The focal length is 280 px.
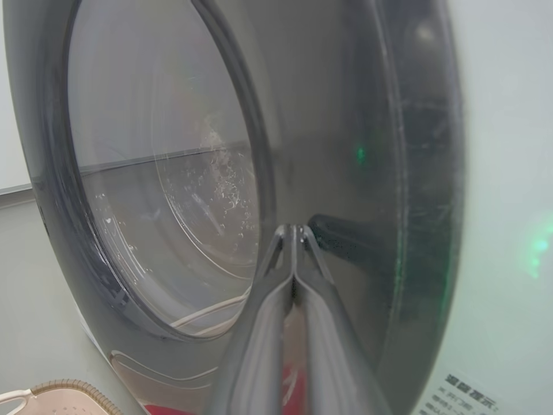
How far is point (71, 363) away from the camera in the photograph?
1.687 ft

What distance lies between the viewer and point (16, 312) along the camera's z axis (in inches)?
22.49

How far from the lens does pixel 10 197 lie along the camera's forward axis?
883 mm

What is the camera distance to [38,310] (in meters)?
0.587

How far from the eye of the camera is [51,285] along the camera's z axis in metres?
0.650

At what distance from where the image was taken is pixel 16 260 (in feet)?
2.252

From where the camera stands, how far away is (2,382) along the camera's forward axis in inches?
18.09
